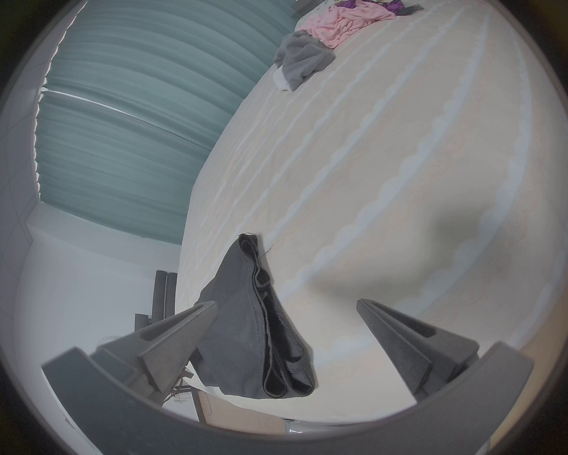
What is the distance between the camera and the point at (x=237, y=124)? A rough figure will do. Somewhere near 0.66 meters.
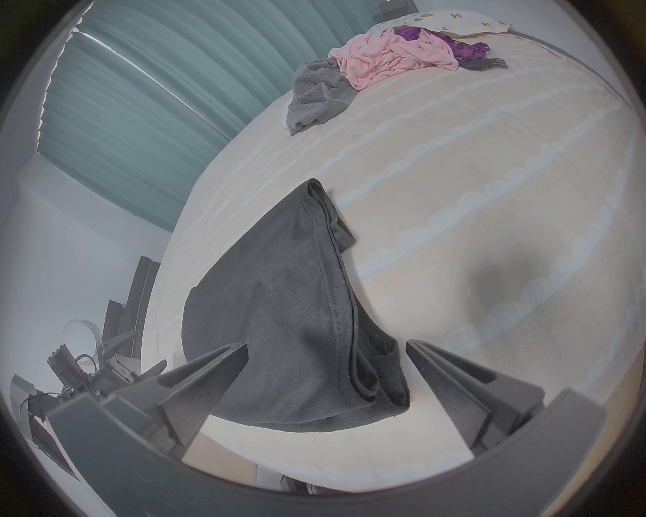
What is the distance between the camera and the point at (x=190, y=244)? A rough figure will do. Somewhere near 0.44 meters.
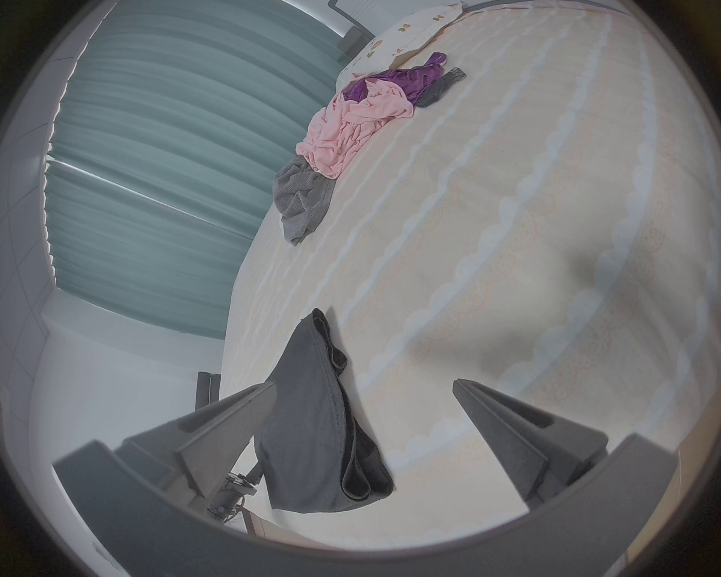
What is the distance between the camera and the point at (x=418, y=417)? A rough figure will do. Somewhere near 0.13 meters.
